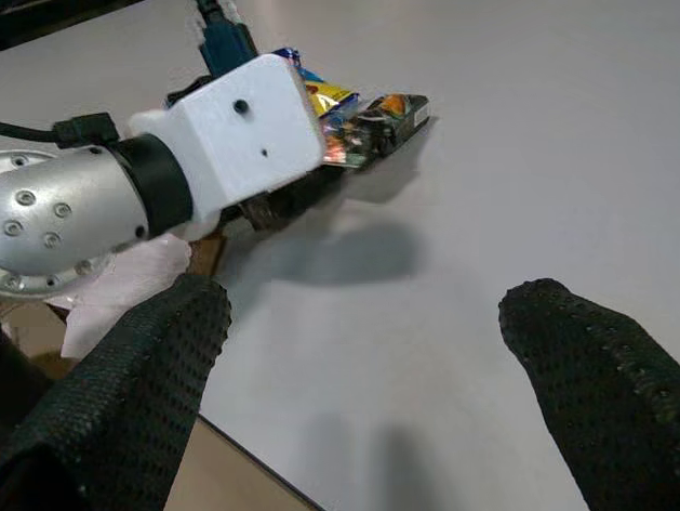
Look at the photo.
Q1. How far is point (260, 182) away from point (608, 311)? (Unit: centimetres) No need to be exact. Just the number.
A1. 13

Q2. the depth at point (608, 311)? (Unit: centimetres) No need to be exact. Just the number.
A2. 8

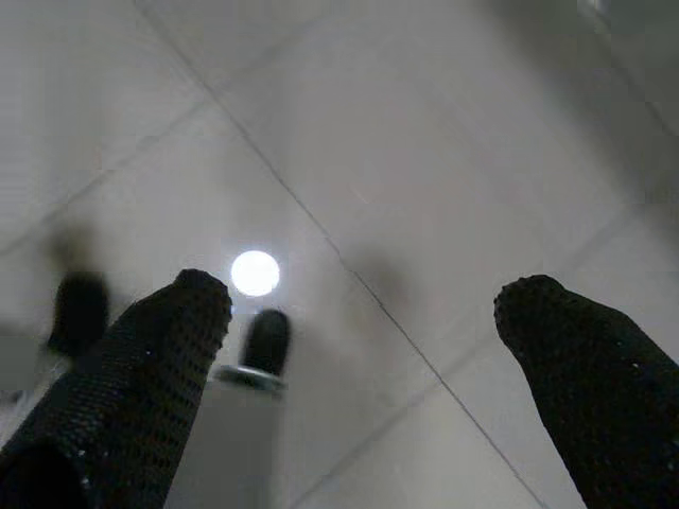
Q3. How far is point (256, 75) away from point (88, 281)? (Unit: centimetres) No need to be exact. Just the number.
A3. 38

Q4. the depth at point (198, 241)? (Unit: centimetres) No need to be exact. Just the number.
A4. 62

